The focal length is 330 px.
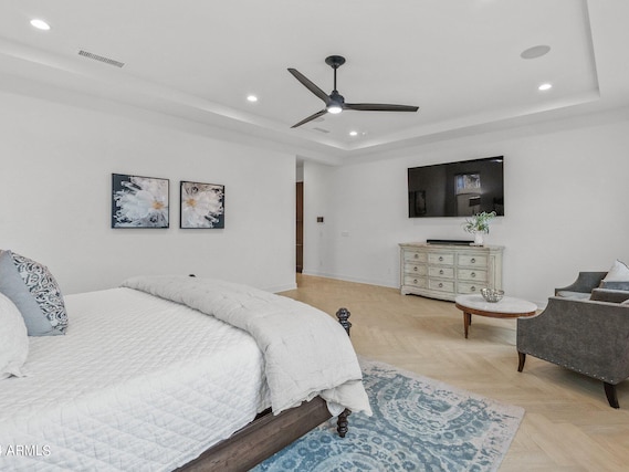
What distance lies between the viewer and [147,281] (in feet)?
8.75

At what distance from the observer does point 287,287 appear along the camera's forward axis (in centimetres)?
611

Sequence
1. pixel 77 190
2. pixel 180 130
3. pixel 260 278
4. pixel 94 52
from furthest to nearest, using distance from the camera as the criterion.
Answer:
1. pixel 260 278
2. pixel 180 130
3. pixel 77 190
4. pixel 94 52

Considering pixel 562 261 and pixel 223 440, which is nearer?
pixel 223 440

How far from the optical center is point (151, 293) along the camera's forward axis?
8.25 ft

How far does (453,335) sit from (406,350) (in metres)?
0.76

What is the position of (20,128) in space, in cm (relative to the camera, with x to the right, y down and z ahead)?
(-304, -111, 353)

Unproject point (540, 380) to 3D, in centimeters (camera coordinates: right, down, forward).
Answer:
(172, 110, 247)

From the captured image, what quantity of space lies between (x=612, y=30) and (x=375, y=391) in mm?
3221

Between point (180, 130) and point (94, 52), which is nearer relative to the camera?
point (94, 52)

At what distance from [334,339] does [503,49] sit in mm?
3079

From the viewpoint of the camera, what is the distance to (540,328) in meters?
2.48

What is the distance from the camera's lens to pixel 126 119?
166 inches

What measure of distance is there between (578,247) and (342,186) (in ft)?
14.1

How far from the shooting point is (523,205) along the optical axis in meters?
4.81

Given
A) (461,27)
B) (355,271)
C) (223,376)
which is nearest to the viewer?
(223,376)

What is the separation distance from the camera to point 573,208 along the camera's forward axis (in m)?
4.38

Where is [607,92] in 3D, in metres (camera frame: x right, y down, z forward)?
(3.26, -1.60, 3.59)

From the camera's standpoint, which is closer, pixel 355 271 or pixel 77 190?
pixel 77 190

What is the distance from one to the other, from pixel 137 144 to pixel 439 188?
458cm

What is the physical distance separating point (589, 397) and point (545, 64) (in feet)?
10.0

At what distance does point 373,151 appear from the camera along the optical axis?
6505 mm

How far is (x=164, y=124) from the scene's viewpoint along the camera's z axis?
14.8ft
